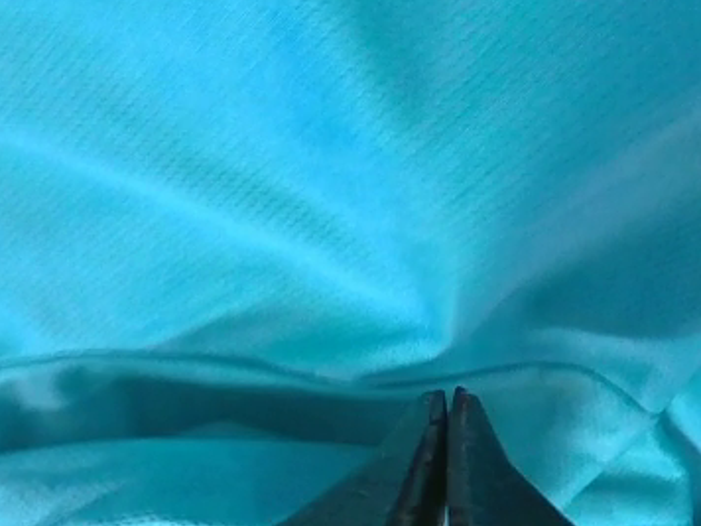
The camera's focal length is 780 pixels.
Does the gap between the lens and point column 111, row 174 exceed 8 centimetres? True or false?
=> True.
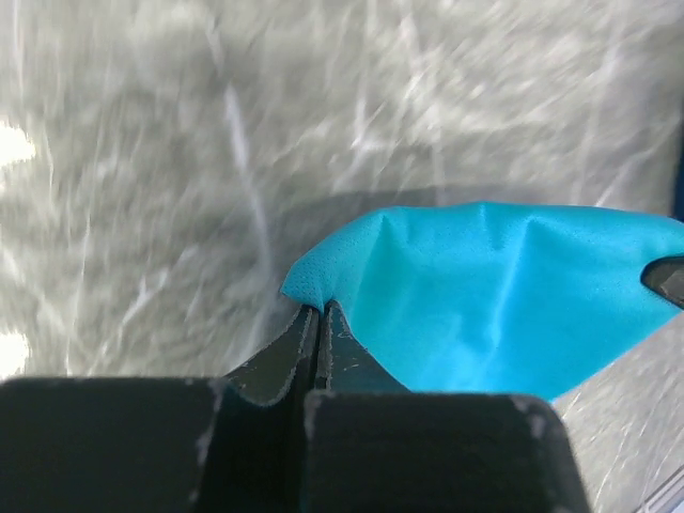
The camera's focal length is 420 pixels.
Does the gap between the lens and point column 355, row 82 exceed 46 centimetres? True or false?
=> False.
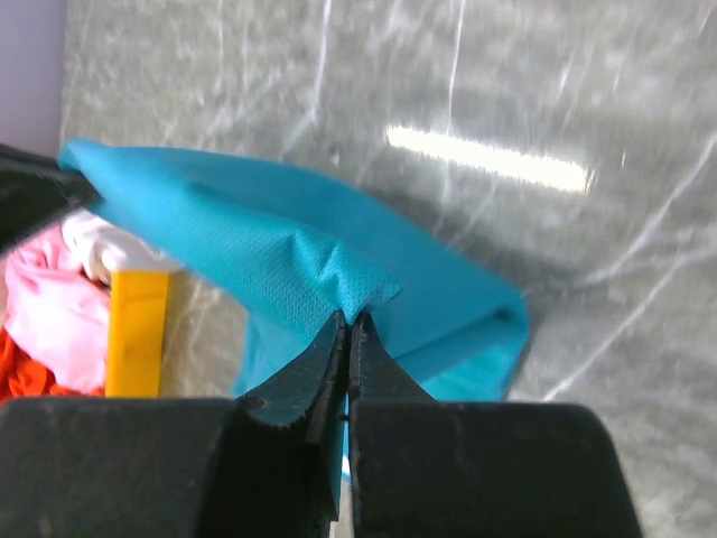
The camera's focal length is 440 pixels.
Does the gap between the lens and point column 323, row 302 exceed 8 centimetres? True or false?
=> True.
